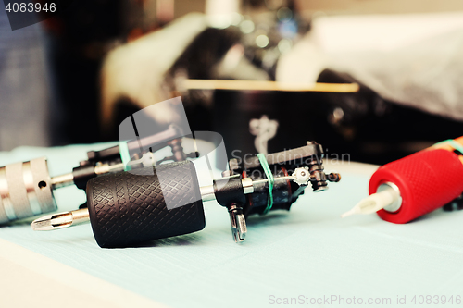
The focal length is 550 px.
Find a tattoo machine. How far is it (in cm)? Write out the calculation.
Position in the image: (184, 195)
Edges: (31, 226), (340, 176)
Span in pixels = sqrt((340 - 31)^2 + (226 - 176)^2) = 313 px
Actual span ≈ 13.9 cm
Depth = focal length * actual span / span in pixels = 550 * 13.9 / 313 = 24.4 cm
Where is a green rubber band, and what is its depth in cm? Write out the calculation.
Position in the image: (270, 181)
Edges: (264, 154), (270, 209)
Span in pixels = sqrt((270 - 264)^2 + (209 - 154)^2) = 55 px
Actual span ≈ 2.6 cm
Depth = focal length * actual span / span in pixels = 550 * 2.6 / 55 = 26.0 cm
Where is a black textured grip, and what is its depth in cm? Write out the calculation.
Position in the image: (145, 204)
Edges: (90, 215), (200, 194)
Span in pixels = sqrt((200 - 90)^2 + (215 - 194)^2) = 112 px
Actual span ≈ 4.9 cm
Depth = focal length * actual span / span in pixels = 550 * 4.9 / 112 = 24.1 cm
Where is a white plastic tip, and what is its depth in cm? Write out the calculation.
Position in the image: (373, 203)
Edges: (341, 216), (397, 193)
Span in pixels = sqrt((397 - 341)^2 + (216 - 193)^2) = 61 px
Actual span ≈ 3.0 cm
Depth = focal length * actual span / span in pixels = 550 * 3.0 / 61 = 27.0 cm
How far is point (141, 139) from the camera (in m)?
0.292
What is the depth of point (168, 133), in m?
0.295
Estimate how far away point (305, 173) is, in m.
0.252
